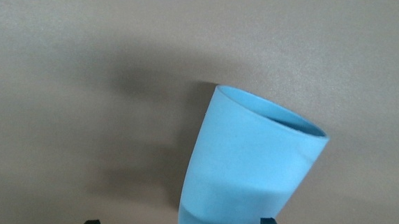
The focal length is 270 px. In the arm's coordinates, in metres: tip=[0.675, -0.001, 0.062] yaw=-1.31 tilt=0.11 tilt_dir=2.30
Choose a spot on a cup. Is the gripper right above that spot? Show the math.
Cup: pixel (243, 174)
Spot straight below the gripper: (184, 211)
Offset right in the image ≈ 0.037 m
Offset up in the image ≈ 0.034 m
Image right, in the arm's axes = (cos(yaw), sin(yaw)) = (cos(-1.31), sin(-1.31)) = (0.258, -0.966)
Image up, in the arm's axes = (-sin(yaw), cos(yaw)) = (0.966, 0.258)
Move = offset right × image right + offset up × image up = 0.037 × (0.258, -0.966) + 0.034 × (0.966, 0.258) = (0.042, -0.027) m
Target = tip + move = (0.675, -0.001) + (0.042, -0.027) = (0.717, -0.028) m
Distance to move = √(0.042² + (-0.027)²) = 0.050 m
Lined up (within 0.02 m)? 0.050 ≥ 0.02, so no
